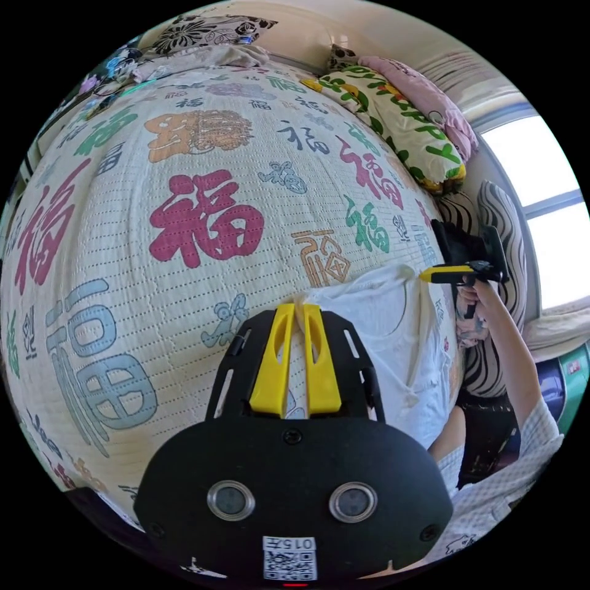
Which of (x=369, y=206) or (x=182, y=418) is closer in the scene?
(x=182, y=418)

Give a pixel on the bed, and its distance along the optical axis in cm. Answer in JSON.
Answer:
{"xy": [184, 259], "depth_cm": 15.3}

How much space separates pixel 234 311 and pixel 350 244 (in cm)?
19.9

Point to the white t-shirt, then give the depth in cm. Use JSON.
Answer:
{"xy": [381, 332], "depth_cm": 26.7}

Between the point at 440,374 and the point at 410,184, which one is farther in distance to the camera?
the point at 410,184

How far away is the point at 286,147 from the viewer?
243 millimetres

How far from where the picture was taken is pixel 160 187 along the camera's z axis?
0.143m

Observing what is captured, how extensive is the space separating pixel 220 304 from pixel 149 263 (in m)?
0.089

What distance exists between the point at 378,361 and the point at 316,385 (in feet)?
0.756

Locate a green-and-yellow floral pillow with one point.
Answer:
(399,129)

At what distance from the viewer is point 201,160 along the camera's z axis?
0.172 meters

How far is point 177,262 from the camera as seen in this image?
14.9cm

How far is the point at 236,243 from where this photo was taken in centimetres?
18.2

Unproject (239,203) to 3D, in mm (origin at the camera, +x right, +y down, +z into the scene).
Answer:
(-73, -122, 190)

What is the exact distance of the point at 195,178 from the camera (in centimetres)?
16.7

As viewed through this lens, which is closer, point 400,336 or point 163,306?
point 163,306

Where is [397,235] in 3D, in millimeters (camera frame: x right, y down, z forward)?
(226, -150, 337)

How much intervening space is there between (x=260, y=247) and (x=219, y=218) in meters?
0.062

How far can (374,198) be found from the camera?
0.323 meters

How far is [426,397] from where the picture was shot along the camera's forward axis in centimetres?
31.0
